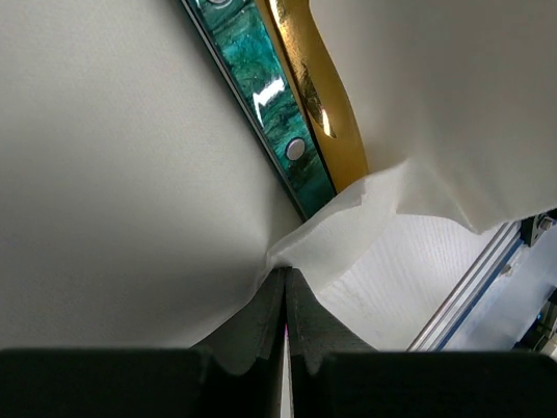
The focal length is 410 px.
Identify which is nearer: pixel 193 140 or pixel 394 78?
pixel 193 140

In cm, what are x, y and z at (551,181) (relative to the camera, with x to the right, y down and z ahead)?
(7.4, -0.7, 10.8)

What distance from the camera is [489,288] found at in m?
0.376

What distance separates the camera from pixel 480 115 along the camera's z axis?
4.44 inches

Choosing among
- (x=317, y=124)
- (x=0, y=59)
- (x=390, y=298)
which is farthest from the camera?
(x=390, y=298)

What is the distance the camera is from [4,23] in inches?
2.60

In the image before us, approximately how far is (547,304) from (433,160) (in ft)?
2.648

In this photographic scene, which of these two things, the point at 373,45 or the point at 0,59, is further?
the point at 373,45

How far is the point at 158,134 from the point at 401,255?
15.5cm

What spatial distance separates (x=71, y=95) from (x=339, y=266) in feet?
0.380

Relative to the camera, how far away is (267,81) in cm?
9.7

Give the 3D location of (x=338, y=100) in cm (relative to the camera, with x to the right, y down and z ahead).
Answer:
(1.7, -3.1, 11.9)

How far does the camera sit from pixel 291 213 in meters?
0.134

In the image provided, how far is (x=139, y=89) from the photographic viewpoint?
8.4 centimetres

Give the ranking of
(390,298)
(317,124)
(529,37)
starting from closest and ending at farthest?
(529,37) < (317,124) < (390,298)

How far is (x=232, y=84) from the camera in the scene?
0.306 feet

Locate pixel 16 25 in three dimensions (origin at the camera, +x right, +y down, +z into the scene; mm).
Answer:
(-42, -29, 67)

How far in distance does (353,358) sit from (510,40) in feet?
0.299

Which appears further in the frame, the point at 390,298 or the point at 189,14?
the point at 390,298

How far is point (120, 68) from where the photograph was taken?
3.14 inches

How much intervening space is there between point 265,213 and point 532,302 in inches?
26.21

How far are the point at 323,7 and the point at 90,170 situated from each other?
0.069 meters

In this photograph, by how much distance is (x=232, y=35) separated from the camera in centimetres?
8.6
